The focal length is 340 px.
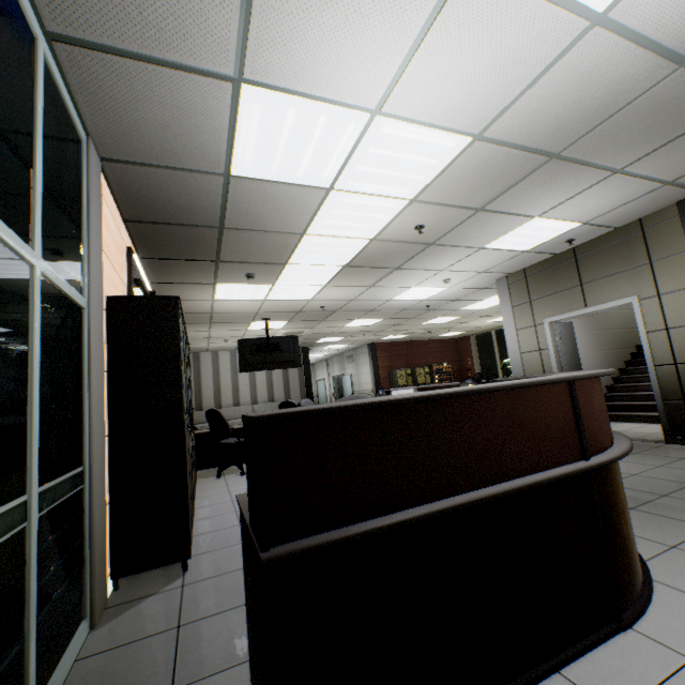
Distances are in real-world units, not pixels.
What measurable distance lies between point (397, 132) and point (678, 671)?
3480 millimetres

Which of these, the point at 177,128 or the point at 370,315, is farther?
the point at 370,315

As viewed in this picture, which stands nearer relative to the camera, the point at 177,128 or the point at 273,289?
the point at 177,128

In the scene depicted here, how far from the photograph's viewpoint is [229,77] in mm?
2191

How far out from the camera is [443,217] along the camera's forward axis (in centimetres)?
438

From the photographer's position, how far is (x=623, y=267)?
5309 millimetres

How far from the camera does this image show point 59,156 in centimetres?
205

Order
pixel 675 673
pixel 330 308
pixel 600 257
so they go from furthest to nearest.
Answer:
pixel 330 308 > pixel 600 257 > pixel 675 673

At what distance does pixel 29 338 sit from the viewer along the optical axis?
1.56 meters

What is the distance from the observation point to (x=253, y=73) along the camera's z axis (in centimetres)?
217

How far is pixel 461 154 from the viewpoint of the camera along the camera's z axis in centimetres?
319

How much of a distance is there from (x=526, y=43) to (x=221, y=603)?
406 cm

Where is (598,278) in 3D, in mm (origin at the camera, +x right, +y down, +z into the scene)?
(4222, -1049, 5641)

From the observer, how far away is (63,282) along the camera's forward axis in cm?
194

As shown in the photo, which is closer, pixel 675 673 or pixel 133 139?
pixel 675 673

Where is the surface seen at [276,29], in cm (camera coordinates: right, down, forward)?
(-37, -176, 192)

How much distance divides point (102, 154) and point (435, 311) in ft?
29.5

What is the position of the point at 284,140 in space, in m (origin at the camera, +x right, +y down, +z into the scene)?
(-0.47, -1.63, 2.76)

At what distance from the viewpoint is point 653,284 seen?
4.97m

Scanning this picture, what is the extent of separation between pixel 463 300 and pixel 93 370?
863 centimetres

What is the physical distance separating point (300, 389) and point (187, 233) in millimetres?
10680

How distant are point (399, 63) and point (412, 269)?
418cm

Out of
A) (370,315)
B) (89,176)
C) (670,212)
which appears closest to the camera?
(89,176)
